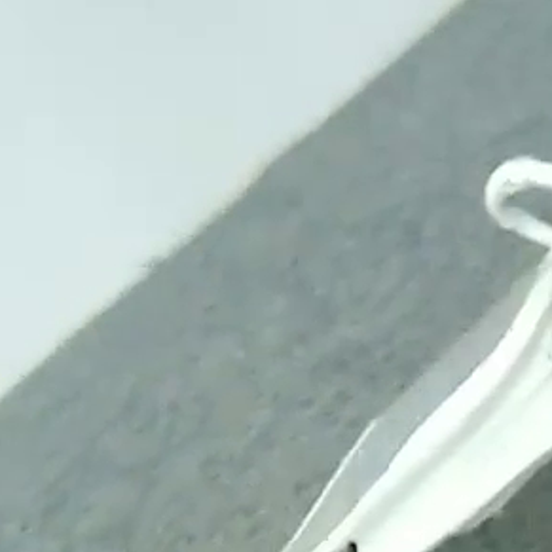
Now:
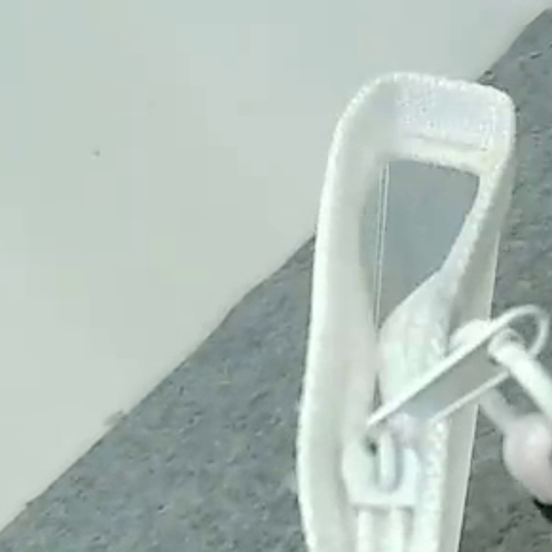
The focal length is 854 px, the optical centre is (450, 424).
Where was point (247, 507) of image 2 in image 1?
[285, 365]
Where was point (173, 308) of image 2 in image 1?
[213, 159]
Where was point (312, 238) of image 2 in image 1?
[352, 98]
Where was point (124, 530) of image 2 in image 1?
[165, 374]
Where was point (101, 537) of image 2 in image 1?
[143, 379]
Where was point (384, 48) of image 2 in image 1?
out of view
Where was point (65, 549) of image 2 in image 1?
[108, 386]
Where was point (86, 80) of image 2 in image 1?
out of view
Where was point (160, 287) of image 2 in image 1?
[202, 136]
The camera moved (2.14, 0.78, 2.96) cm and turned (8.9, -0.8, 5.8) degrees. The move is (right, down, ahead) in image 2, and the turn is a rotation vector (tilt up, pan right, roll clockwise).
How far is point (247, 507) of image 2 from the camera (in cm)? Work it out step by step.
In image 1: (285, 365)
Lens distortion: small
With the camera's turn undone = (285, 365) rotated by (-8.9, 0.8, -5.8) degrees = (298, 514)
Disparity in x = 298 − 247 = 51 px
Pixels from centre = 298 − 450 = -152 px
Depth = (focal length × move right − pixels from centre × move ahead) / disparity = (854 × 2.14 − (-152) × 2.96) / 51 = (1827.56 − (-449.92)) / 51 = 2277.48 / 51 = 44.7 cm
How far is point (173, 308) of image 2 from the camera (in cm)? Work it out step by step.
In image 1: (213, 159)
Lens distortion: small
With the camera's turn undone = (213, 159) rotated by (-8.9, 0.8, -5.8) degrees = (215, 323)
Disparity in x = 215 − 173 = 42 px
Pixels from centre = 215 − 450 = -235 px
Depth = (focal length × move right − pixels from centre × move ahead) / disparity = (854 × 2.14 − (-235) × 2.96) / 42 = (1827.56 − (-695.6)) / 42 = 2523.16 / 42 = 60.1 cm
